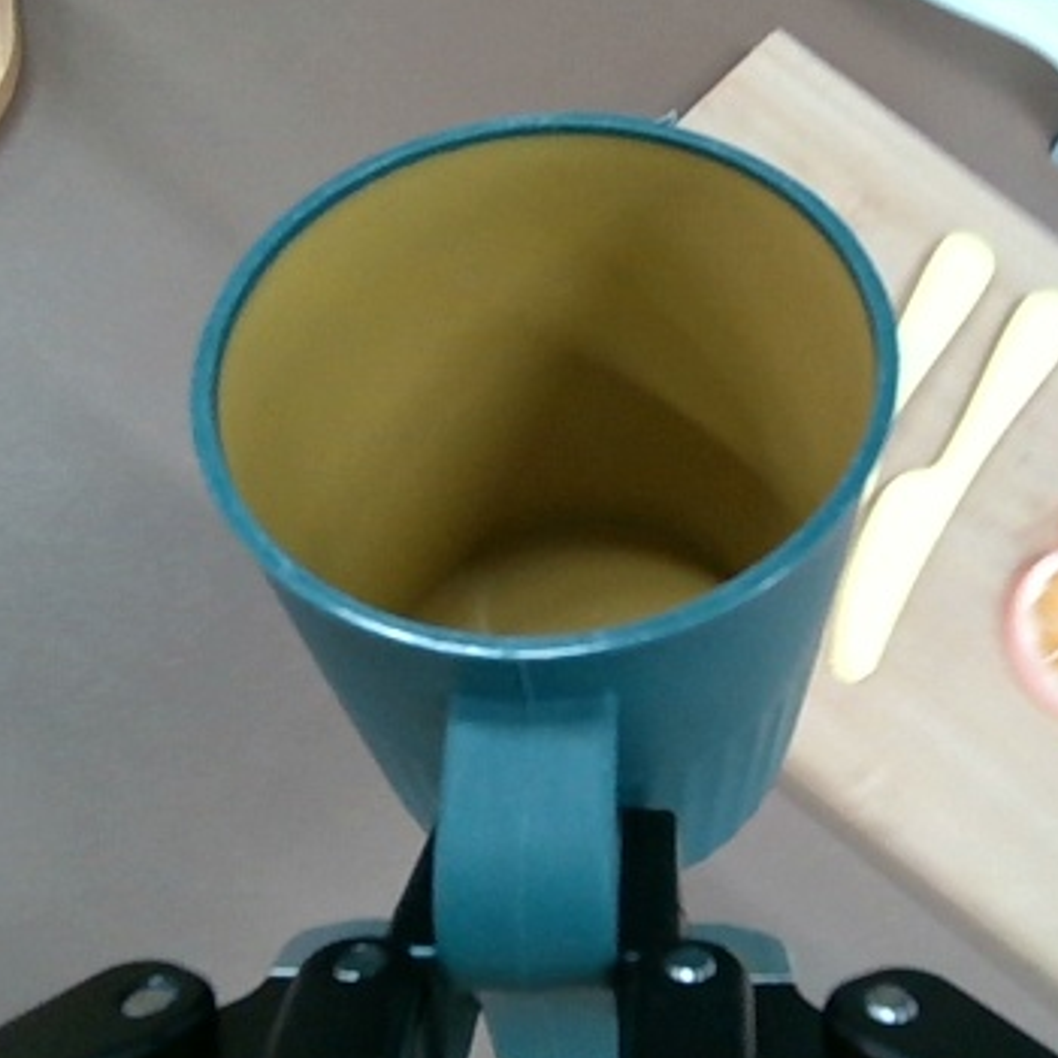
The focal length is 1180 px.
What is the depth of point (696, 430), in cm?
19.4
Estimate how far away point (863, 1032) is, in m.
0.107
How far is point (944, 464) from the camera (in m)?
0.391
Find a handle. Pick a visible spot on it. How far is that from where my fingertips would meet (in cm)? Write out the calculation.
Where the fingertips would meet: pixel (552, 924), depth ≈ 16.4 cm
Handle: pixel (533, 838), depth ≈ 11.8 cm
Ahead = object depth - fingertip depth = 11.8 - 16.4 = -4.6 cm
Right of the fingertips ≈ 0.1 cm
Down from the fingertips ≈ -2.6 cm
Total distance = sqrt(ahead^2 + right^2 + down^2) = sqrt((-4.6)^2 + 0.1^2 + (-2.6)^2) = 5.3 cm
